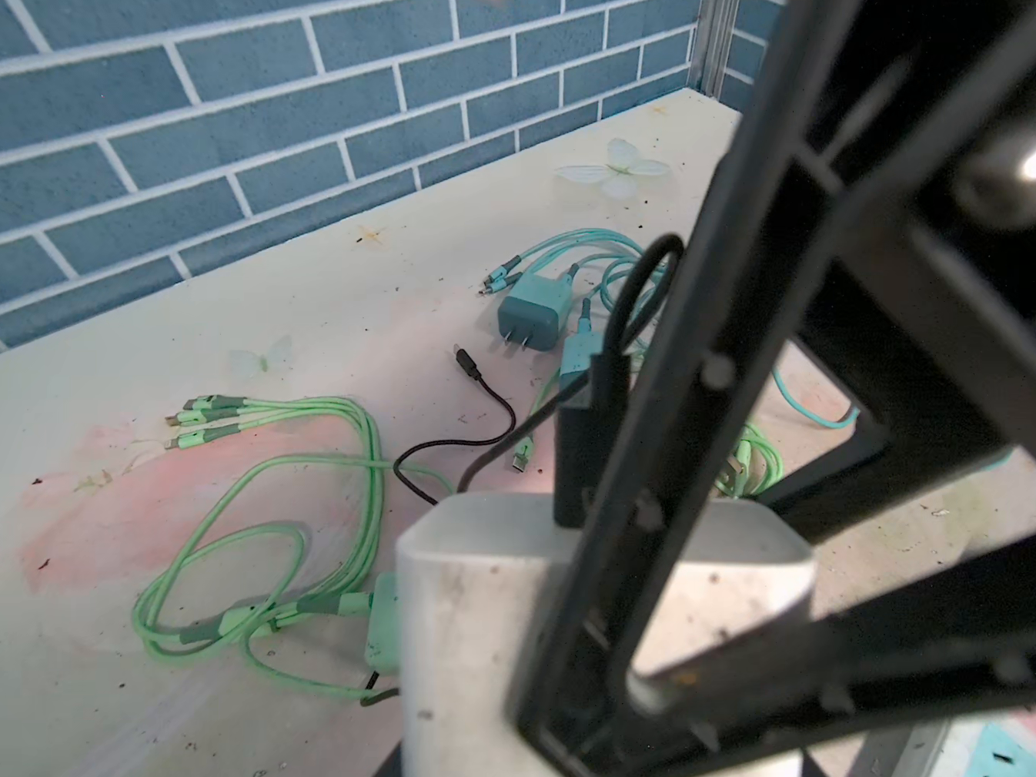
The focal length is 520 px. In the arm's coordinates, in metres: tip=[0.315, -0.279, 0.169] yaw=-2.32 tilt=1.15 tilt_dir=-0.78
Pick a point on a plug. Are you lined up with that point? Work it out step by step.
Plug: at (465, 652)
Where the gripper would land if lowered straight down: (587, 737)
Gap right in the picture ≈ -0.017 m
Gap up in the picture ≈ 0.001 m
Picture right, in the arm's axes = (cos(yaw), sin(yaw)) = (cos(-2.32), sin(-2.32)) = (-0.681, -0.732)
Picture up, in the arm's axes = (-sin(yaw), cos(yaw)) = (0.732, -0.681)
Move = gap right × picture right + gap up × picture up = -0.017 × (-0.681, -0.732) + 0.001 × (0.732, -0.681) = (0.012, 0.012) m
New position = tip + move = (0.315, -0.279) + (0.012, 0.012) = (0.327, -0.267) m
Distance to move = √(0.012² + 0.012²) = 0.017 m
Lined up (within 0.02 m)? 0.017 < 0.02, so yes
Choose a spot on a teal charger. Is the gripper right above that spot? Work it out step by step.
Teal charger: at (529, 315)
Where the gripper would land if lowered straight down: (587, 737)
Gap right in the picture ≈ -0.031 m
Gap up in the picture ≈ 0.269 m
Picture right, in the arm's axes = (cos(yaw), sin(yaw)) = (cos(-2.32), sin(-2.32)) = (-0.681, -0.732)
Picture up, in the arm's axes = (-sin(yaw), cos(yaw)) = (0.732, -0.681)
Move = gap right × picture right + gap up × picture up = -0.031 × (-0.681, -0.732) + 0.269 × (0.732, -0.681) = (0.218, -0.160) m
New position = tip + move = (0.315, -0.279) + (0.218, -0.160) = (0.533, -0.439) m
Distance to move = √(0.218² + (-0.160)²) = 0.270 m
Lined up (within 0.02 m)? 0.270 ≥ 0.02, so no
